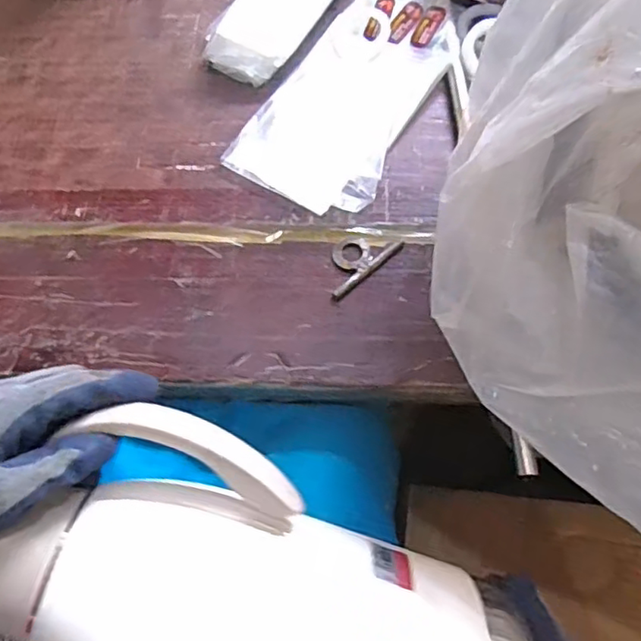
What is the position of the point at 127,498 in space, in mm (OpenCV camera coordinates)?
(-112, 102, 353)

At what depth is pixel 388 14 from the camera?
0.56 m

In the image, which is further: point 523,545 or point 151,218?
point 523,545

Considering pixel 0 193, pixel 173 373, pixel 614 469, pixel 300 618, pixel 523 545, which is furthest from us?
pixel 523 545

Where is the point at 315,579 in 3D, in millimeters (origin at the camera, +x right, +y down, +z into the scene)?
(-3, 145, 350)

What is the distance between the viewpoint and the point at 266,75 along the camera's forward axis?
54.1 centimetres

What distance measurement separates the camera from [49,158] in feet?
1.70

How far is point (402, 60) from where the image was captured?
0.55m

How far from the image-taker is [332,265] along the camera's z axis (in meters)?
0.49

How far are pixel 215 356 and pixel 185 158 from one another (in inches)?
7.16

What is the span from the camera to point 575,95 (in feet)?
0.87

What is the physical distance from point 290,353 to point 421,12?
0.35 m

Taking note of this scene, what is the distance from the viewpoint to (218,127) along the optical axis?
0.53 meters

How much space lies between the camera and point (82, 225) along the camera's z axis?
1.627 ft

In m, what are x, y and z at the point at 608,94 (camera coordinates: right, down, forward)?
(0.119, -0.094, 0.249)

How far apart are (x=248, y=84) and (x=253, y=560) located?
0.40 m

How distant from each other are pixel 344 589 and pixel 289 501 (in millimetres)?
56

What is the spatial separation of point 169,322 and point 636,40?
1.160 ft

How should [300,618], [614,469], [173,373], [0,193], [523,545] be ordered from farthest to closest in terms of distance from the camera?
[523,545] > [0,193] > [173,373] > [300,618] > [614,469]

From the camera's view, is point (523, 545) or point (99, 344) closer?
point (99, 344)

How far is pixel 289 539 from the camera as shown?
359 millimetres

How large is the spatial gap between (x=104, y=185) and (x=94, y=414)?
24.7 cm

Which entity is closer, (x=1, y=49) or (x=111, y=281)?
(x=111, y=281)
